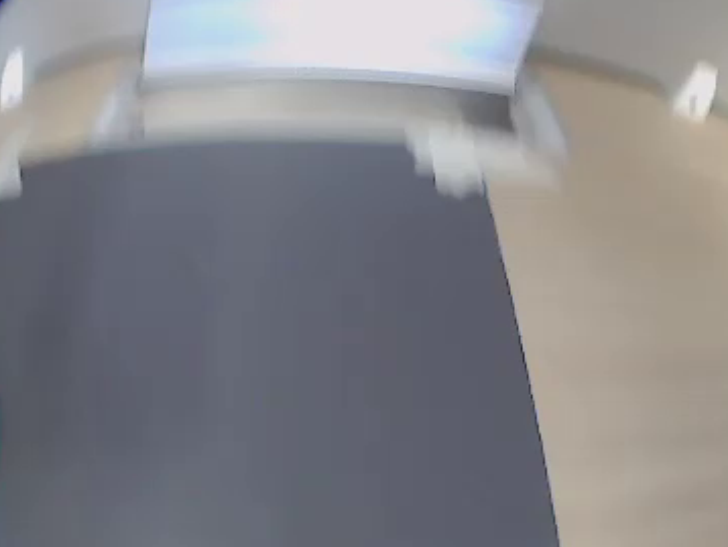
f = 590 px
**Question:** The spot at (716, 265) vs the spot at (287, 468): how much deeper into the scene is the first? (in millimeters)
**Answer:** Around 118 mm deeper.

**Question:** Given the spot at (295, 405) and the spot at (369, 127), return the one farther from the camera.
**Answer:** Probably the spot at (369, 127).

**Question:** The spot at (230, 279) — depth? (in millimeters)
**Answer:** The camera is 270 mm from the spot at (230, 279).

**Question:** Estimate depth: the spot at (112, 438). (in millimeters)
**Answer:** 212 mm, roughly.

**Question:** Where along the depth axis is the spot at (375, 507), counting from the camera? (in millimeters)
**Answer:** Roughly 216 mm from the viewpoint.

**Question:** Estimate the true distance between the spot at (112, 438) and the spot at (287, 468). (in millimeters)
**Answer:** They're about 84 mm apart.

